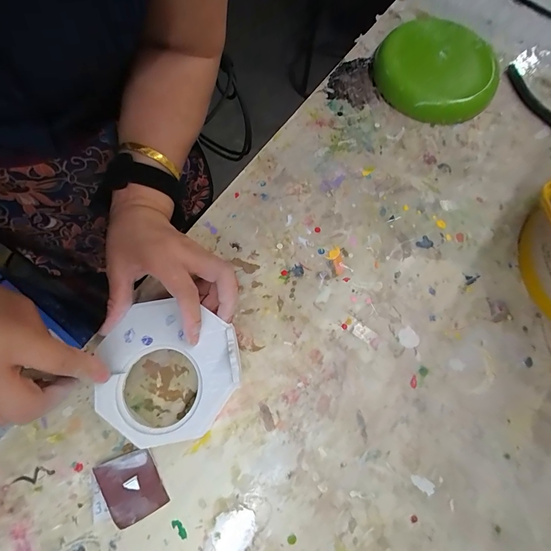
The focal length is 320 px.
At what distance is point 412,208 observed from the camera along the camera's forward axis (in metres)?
0.358

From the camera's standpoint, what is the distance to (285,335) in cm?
31.4

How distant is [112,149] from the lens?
1.209 ft

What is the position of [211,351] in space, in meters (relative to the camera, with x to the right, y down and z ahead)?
(-0.055, 0.064, 0.272)

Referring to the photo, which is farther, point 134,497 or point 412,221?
point 412,221

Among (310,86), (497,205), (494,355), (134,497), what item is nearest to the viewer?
(134,497)

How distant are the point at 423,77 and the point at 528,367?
345 mm

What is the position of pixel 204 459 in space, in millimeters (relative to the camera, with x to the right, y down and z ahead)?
(-62, 160, 280)

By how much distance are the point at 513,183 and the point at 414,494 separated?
34.3 cm

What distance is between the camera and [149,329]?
27.6 cm

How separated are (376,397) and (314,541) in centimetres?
12.7

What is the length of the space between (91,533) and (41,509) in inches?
1.85

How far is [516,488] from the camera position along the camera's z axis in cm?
28.0

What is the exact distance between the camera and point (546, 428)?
0.300 m

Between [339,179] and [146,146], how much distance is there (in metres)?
0.204

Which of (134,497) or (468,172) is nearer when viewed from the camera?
(134,497)

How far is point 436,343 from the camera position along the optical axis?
31.7 cm

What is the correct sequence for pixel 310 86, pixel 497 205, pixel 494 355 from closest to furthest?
1. pixel 494 355
2. pixel 497 205
3. pixel 310 86

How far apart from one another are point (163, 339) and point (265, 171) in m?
0.213

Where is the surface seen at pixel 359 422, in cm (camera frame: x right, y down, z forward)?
(7.7, 13.5, 29.4)

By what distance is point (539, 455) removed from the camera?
0.292 m

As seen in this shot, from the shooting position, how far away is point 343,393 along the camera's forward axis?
0.988 feet

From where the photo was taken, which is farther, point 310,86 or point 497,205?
point 310,86
